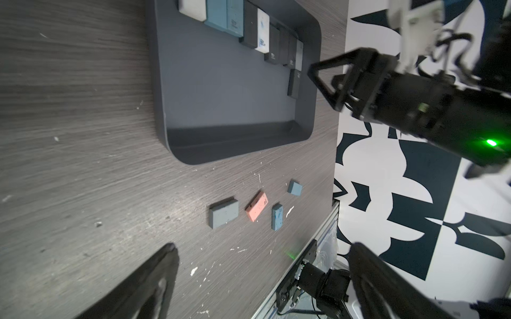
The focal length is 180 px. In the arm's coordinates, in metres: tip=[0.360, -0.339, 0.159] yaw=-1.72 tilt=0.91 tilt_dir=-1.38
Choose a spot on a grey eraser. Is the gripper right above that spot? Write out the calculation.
Grey eraser: at (224, 213)
Going straight down, the gripper lands at: (155, 188)
Error right in the picture ≈ 0.079 m
Error up in the picture ≈ -0.058 m
Picture right, in the arm's axes = (cos(yaw), sin(yaw)) = (cos(-1.72), sin(-1.72)) = (-0.149, -0.989)
Picture up, in the arm's axes = (-sin(yaw), cos(yaw)) = (0.989, -0.149)
Move = error right × picture right + error up × picture up = 0.079 × (-0.149, -0.989) + (-0.058) × (0.989, -0.149) = (-0.069, -0.069) m
New position = tip + move = (0.360, -0.339) + (-0.069, -0.069) = (0.291, -0.408) m
Distance to move = √((-0.069)² + (-0.069)²) = 0.098 m
Lined up (within 0.02 m)? 0.098 ≥ 0.02, so no
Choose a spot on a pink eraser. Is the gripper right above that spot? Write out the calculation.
Pink eraser: at (259, 202)
Going straight down, the gripper lands at: (155, 188)
Error right in the picture ≈ 0.155 m
Error up in the picture ≈ -0.070 m
Picture right, in the arm's axes = (cos(yaw), sin(yaw)) = (cos(-1.72), sin(-1.72)) = (-0.149, -0.989)
Picture up, in the arm's axes = (-sin(yaw), cos(yaw)) = (0.989, -0.149)
Move = error right × picture right + error up × picture up = 0.155 × (-0.149, -0.989) + (-0.070) × (0.989, -0.149) = (-0.092, -0.143) m
New position = tip + move = (0.360, -0.339) + (-0.092, -0.143) = (0.268, -0.482) m
Distance to move = √((-0.092)² + (-0.143)²) = 0.170 m
Lined up (within 0.02 m)? 0.170 ≥ 0.02, so no
